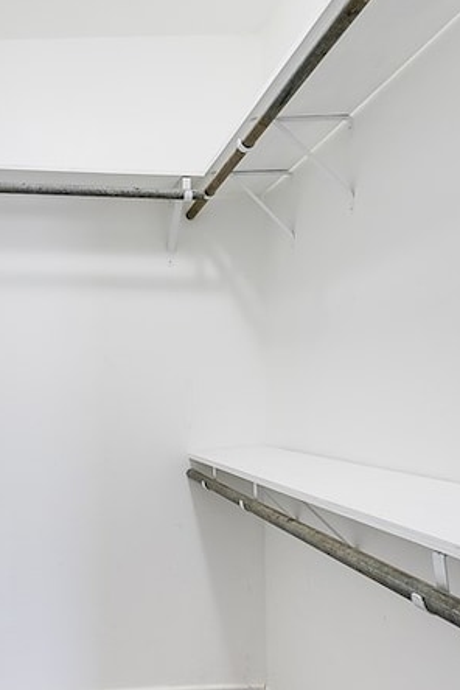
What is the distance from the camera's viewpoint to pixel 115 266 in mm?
2233

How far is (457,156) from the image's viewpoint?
4.47 ft

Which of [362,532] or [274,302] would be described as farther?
[274,302]

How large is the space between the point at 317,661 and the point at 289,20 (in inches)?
78.4

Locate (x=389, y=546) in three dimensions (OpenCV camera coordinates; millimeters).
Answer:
(375, 495, 1531)

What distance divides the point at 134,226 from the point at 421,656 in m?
1.62

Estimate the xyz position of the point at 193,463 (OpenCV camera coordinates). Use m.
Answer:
(-0.15, 0.45, 2.27)

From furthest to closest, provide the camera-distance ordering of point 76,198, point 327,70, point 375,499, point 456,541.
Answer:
point 76,198 → point 327,70 → point 375,499 → point 456,541

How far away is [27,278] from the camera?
7.02 feet

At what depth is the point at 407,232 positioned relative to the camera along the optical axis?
4.98 feet

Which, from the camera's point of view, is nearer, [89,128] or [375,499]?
[375,499]

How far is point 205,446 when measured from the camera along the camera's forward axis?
2281 millimetres

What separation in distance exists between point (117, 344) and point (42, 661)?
1177mm

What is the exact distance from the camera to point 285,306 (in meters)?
2.23

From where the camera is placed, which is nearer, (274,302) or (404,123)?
(404,123)

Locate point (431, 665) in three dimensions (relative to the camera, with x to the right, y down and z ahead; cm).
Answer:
(43, 71, 138)

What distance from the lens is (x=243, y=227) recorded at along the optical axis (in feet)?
7.81

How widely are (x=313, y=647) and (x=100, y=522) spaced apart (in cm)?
82

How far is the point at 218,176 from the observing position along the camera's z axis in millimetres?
1869

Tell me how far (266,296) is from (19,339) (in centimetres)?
94

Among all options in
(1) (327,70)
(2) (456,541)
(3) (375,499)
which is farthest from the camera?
(1) (327,70)

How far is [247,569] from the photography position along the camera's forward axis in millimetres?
2310

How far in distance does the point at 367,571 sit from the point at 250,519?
1.13 metres
